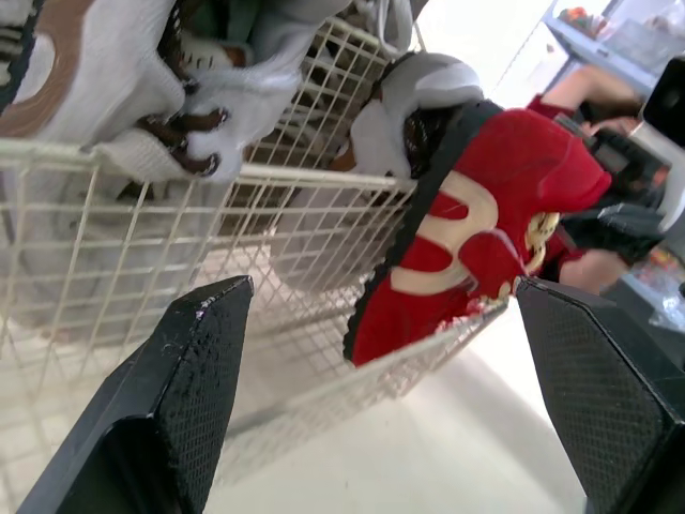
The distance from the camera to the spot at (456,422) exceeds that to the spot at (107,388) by 26.4 cm.
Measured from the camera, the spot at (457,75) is 19.7 cm away.
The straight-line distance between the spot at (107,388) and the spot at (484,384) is 37.3 cm.
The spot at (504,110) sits 19.1 cm from the camera.
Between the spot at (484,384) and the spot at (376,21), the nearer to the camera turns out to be the spot at (376,21).
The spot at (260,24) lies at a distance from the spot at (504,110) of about 12.0 cm.
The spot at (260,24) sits 12.3 cm from the camera.
